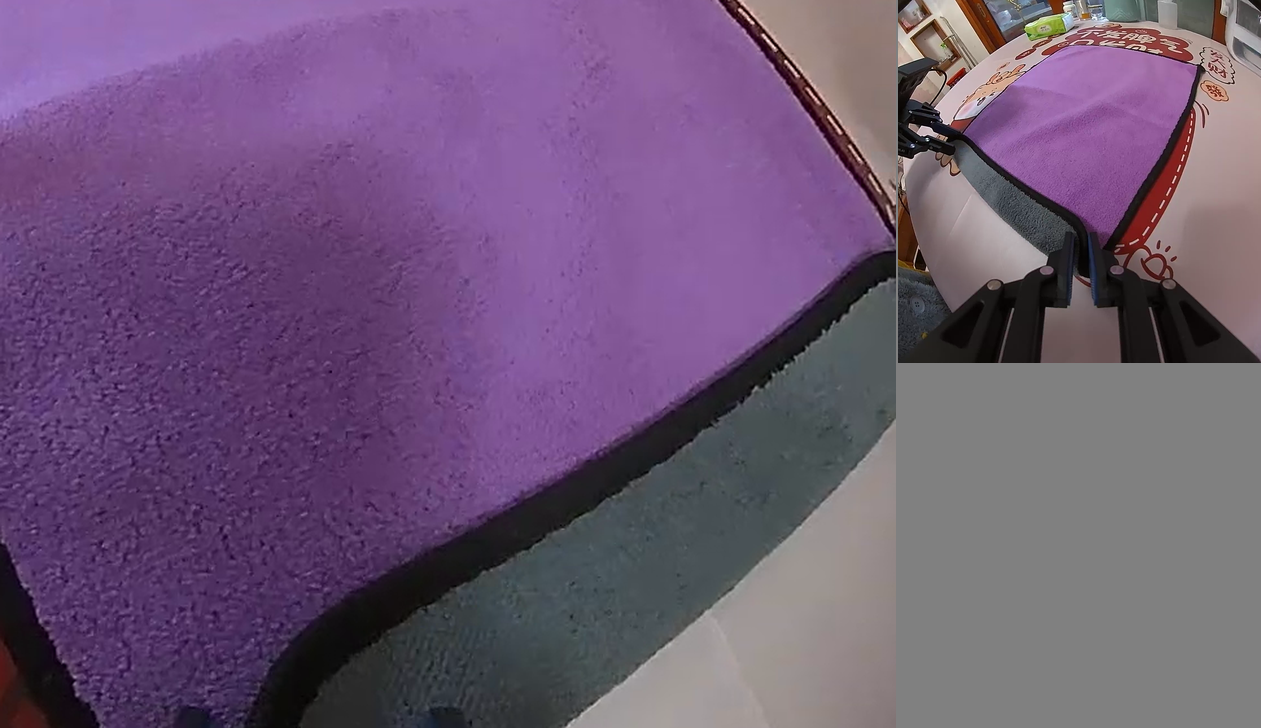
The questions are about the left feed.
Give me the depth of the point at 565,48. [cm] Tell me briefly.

22.3 cm, roughly.

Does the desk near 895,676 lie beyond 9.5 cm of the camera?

Yep

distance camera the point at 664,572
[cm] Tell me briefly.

Looks like 15.9 cm.

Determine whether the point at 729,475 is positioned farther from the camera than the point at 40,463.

Yep

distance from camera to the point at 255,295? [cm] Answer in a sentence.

The camera is 15.4 cm from the point at 255,295.

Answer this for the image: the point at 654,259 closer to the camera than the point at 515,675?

Nope

